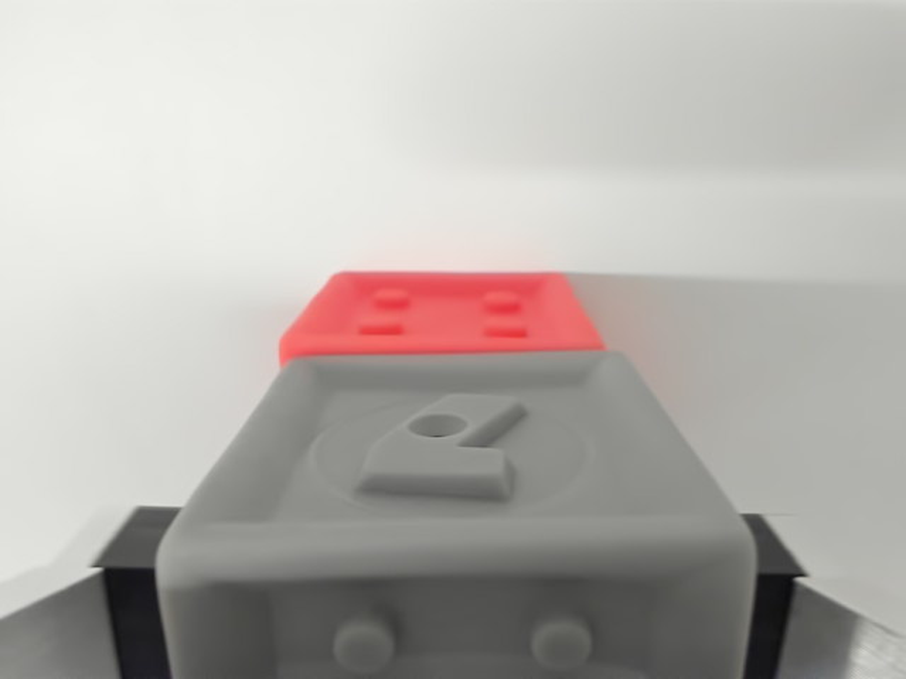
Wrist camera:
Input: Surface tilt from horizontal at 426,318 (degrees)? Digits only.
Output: 88
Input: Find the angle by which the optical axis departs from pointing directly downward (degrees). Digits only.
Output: 16
